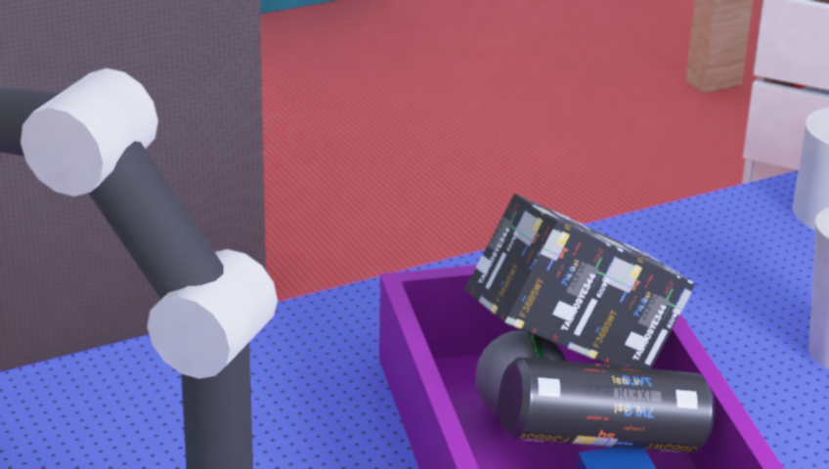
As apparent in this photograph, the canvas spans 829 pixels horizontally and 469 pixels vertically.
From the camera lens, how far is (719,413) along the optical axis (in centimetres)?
111.5

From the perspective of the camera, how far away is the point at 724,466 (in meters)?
1.115

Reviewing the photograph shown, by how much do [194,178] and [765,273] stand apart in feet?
4.804

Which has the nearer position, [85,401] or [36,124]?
[36,124]

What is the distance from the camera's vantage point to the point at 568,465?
1.167 m

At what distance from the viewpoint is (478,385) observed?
119.1 cm

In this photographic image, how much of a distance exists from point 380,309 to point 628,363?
0.643 feet

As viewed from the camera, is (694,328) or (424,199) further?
(424,199)

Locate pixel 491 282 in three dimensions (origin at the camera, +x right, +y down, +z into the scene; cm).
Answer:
(5.2, 3.3, 114.5)

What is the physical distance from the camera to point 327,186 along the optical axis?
3283 mm

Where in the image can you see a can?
(605, 405)

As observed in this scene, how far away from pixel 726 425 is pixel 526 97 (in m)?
2.588

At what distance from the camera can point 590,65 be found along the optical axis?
12.500 ft

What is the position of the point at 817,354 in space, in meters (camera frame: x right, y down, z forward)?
(0.307, 0.091, 1.286)

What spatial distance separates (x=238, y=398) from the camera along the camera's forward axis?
0.978 m

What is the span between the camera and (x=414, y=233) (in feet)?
10.276

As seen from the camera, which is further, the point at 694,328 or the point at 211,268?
the point at 694,328

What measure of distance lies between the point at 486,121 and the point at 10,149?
2578 mm
